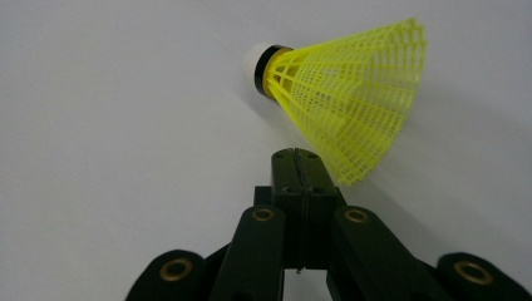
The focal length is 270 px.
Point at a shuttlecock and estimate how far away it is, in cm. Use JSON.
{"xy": [345, 94], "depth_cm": 8.5}
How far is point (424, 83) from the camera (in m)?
0.14
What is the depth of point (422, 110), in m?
0.13
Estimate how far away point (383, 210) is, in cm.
11.8
